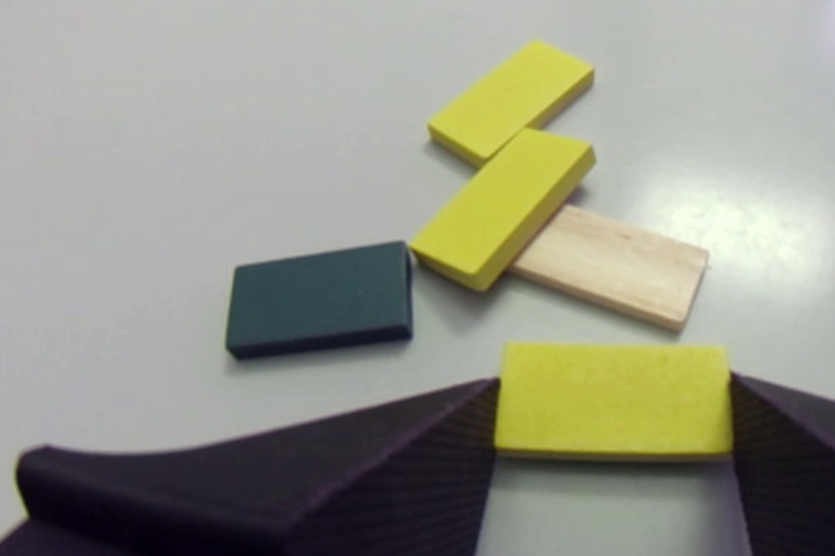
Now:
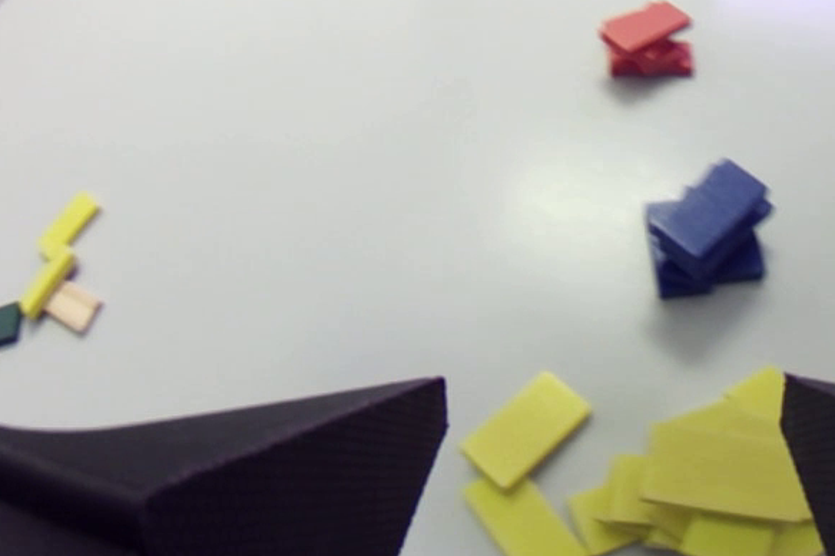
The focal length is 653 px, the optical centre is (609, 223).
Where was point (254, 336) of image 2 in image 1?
out of view
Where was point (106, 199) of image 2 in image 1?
[594, 66]
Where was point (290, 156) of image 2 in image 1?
out of view
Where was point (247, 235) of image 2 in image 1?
out of view
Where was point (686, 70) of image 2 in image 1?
out of view
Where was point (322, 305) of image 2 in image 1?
out of view
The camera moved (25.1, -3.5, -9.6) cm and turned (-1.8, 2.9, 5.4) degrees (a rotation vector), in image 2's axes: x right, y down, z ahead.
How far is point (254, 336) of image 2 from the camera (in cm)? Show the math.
Match in image 1: out of view, so can't triangulate
Estimated depth ≈ 23.1 cm
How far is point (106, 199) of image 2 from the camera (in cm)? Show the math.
Match in image 1: (594, 66)
Lens distortion: too large to triangulate
Estimated depth ≈ 27.2 cm
